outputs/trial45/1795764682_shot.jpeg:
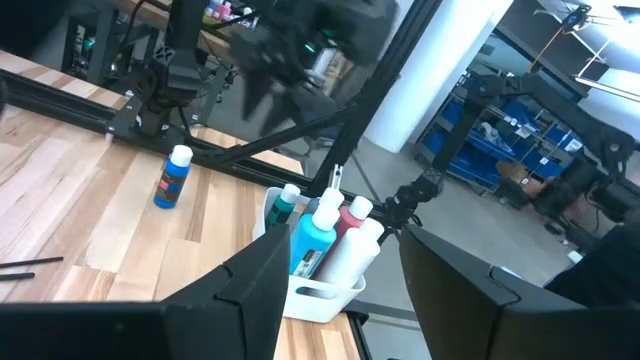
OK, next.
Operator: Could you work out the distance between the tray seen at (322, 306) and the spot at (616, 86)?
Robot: 5.62 m
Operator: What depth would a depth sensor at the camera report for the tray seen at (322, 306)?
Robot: 0.44 m
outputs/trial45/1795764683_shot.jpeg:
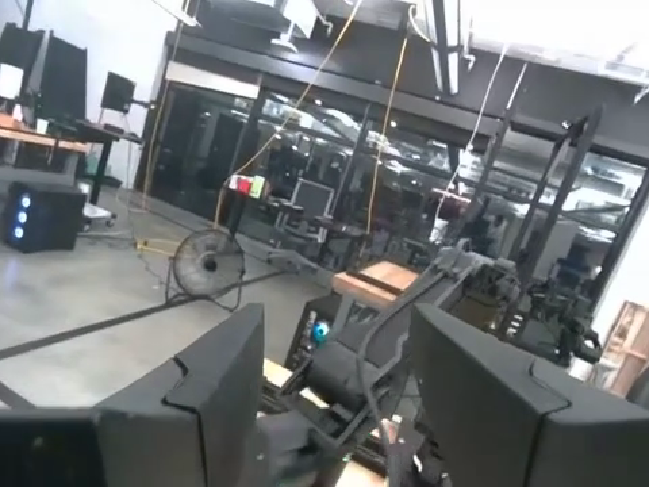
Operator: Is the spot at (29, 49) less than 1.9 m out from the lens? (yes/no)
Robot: No
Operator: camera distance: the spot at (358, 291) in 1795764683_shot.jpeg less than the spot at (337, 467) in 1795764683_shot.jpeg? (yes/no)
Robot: No
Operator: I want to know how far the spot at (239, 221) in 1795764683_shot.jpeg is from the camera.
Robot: 4.95 m
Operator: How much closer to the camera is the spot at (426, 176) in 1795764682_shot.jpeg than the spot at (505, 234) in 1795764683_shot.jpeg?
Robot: 3.64 m
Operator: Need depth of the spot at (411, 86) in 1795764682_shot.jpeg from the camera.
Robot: 3.82 m
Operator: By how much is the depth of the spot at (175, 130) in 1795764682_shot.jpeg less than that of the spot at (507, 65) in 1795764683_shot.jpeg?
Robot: 3.78 m
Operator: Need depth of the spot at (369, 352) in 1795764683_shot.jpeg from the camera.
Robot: 0.40 m
